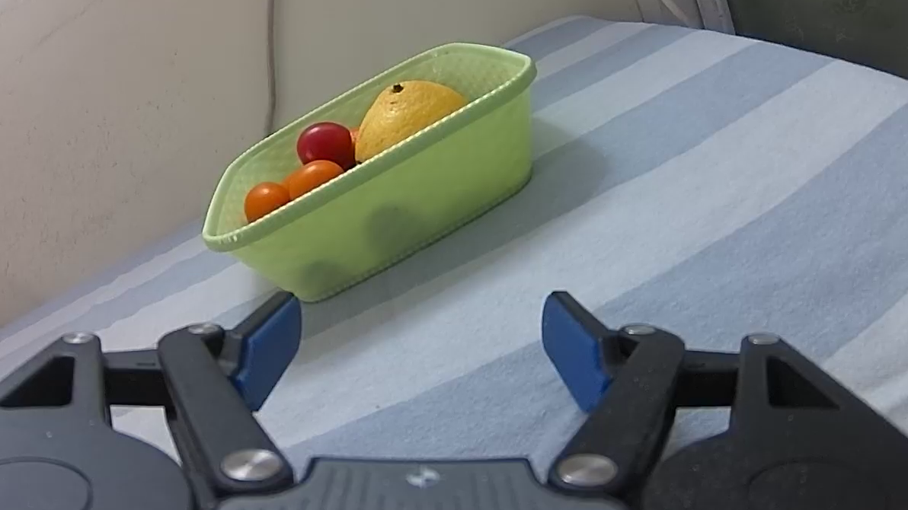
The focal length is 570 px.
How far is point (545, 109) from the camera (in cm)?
33.0
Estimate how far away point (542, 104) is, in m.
0.339
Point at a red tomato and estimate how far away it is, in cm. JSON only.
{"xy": [323, 142], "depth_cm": 29.6}
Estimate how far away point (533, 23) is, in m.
0.527
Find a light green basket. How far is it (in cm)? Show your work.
Position in the image: (433, 205)
Opposite edges: (232, 256), (531, 87)
Span in pixels = √((531 - 232)² + (256 - 87)²) = 343 px
True span ≈ 14.4 cm
Distance = focal length × true span / span in pixels = 570 × 14.4 / 343 = 23.9 cm
